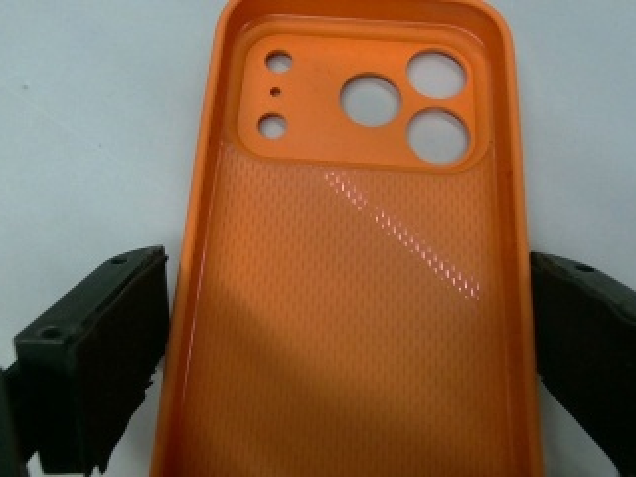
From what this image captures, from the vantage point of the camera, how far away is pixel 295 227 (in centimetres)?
9.3

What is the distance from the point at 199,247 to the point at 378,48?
2.56 inches

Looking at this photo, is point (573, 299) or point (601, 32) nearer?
point (573, 299)

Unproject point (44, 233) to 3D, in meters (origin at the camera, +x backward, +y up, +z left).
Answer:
(-0.105, 0.001, 0.068)

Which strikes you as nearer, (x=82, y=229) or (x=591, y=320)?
(x=591, y=320)

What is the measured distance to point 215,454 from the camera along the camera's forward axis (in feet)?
0.264

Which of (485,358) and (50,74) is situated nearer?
(485,358)

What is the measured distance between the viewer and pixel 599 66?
0.122 metres

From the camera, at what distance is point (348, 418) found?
0.273ft

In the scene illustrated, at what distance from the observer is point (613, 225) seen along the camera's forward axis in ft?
0.354

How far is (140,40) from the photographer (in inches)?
4.84

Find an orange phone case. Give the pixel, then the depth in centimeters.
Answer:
(356, 299), 8.9 centimeters

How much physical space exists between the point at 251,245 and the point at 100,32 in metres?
0.086

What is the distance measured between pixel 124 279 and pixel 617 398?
7.9cm

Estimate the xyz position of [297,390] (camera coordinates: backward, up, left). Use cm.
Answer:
(-8.4, -3.0, 0.4)

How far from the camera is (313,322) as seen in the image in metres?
0.088

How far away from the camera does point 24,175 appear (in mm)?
109
